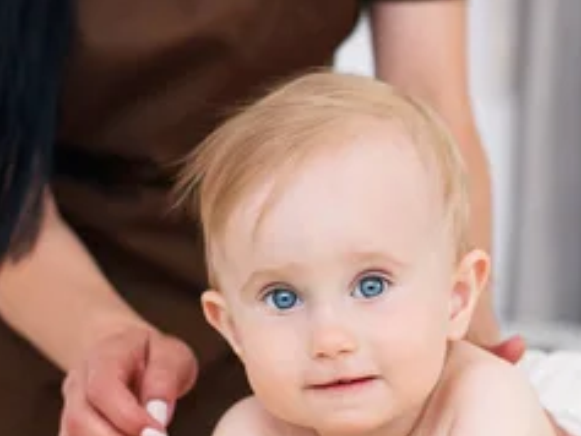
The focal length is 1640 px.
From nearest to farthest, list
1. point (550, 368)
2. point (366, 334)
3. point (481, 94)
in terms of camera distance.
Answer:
point (366, 334)
point (550, 368)
point (481, 94)

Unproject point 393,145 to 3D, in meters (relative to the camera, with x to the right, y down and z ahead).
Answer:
(0.05, -0.04, 0.85)

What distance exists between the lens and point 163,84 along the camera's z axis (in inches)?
50.8

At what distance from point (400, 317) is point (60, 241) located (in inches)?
18.2

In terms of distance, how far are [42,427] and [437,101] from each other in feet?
1.38

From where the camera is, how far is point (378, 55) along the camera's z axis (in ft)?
4.50

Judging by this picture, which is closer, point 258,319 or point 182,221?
point 258,319

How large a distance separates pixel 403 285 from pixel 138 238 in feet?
1.69

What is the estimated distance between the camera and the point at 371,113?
33.8 inches

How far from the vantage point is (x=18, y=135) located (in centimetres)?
122

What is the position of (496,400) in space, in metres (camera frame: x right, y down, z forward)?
(0.11, 0.10, 0.88)

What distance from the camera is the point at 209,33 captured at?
4.12 feet

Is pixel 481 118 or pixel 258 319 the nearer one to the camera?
pixel 258 319

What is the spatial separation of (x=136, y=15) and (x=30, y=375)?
314 mm

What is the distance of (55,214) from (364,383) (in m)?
0.47

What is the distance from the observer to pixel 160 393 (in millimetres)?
948

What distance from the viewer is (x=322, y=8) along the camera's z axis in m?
1.31

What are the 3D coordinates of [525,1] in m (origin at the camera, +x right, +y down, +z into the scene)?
(0.50, -0.46, 3.46)

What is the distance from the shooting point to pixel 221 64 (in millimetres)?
1280

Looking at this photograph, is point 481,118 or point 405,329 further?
point 481,118

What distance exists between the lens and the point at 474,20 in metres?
3.55

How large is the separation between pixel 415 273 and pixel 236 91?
489mm

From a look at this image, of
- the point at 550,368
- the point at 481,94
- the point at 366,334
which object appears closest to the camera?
the point at 366,334
